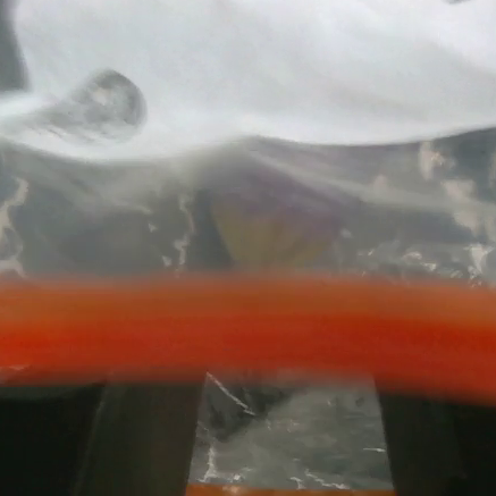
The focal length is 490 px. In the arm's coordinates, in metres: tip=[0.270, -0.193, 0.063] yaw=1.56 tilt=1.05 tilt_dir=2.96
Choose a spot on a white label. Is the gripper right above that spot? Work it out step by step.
White label: pixel (352, 48)
Where the gripper would land: (255, 290)
Error right in the picture ≈ 0.041 m
Error up in the picture ≈ 0.104 m
Picture right, in the arm's axes = (cos(yaw), sin(yaw)) = (cos(1.56), sin(1.56)) = (0.011, 1.000)
Picture up, in the arm's axes = (-sin(yaw), cos(yaw)) = (-1.000, 0.011)
Move = error right × picture right + error up × picture up = 0.041 × (0.011, 1.000) + 0.104 × (-1.000, 0.011) = (-0.104, 0.042) m
Goal = tip + move = (0.270, -0.193) + (-0.104, 0.042) = (0.166, -0.151) m
Distance to move = √((-0.104)² + 0.042²) = 0.112 m
Lined up (within 0.02 m)? 0.112 ≥ 0.02, so no
